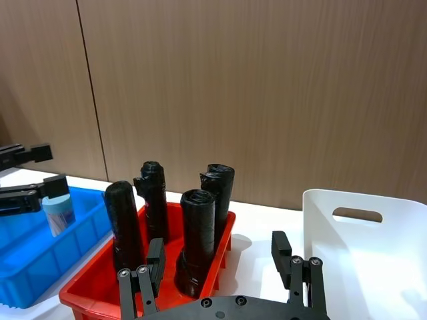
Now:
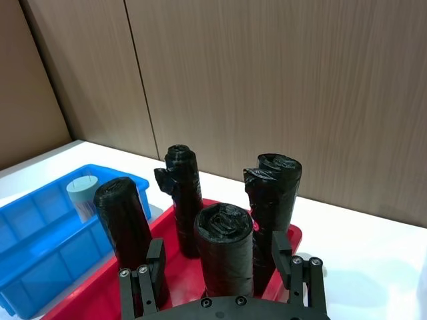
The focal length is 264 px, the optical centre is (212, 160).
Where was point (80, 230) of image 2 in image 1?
[68, 232]
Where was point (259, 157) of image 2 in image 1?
[208, 165]
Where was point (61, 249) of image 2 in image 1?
[54, 247]
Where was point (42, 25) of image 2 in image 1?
out of view
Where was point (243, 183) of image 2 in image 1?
hidden
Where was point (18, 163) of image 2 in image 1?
out of view
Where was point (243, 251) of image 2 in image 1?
[211, 211]
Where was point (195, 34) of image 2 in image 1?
[148, 81]
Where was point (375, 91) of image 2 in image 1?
[271, 126]
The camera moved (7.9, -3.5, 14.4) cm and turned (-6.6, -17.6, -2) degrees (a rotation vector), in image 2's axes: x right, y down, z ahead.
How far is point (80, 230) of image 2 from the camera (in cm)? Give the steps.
Match in image 1: (68, 232)
Lens distortion: small
Without the rotation = (68, 232) rotated by (6.6, 17.6, 2) degrees = (161, 191)
Parallax in x = 161 - 80 = 81 px
Pixels from centre = 161 - 212 = -51 px
Depth = (focal length * move right - pixels from centre * move ahead) / parallax = (264 * 7.9 - (-51) * 14.4) / 81 = (2085.6 - (-734.4)) / 81 = 2820 / 81 = 34.8 cm
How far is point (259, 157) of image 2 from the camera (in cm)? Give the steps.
Match in image 1: (208, 165)
Lens distortion: small
Without the rotation = (208, 165) rotated by (6.6, 17.6, 2) degrees = (292, 135)
Parallax in x = 292 - 259 = 33 px
Pixels from centre = 292 - 212 = 80 px
Depth = (focal length * move right - pixels from centre * move ahead) / parallax = (264 * 7.9 - 80 * 14.4) / 33 = (2085.6 - 1152) / 33 = 933.6 / 33 = 28.3 cm
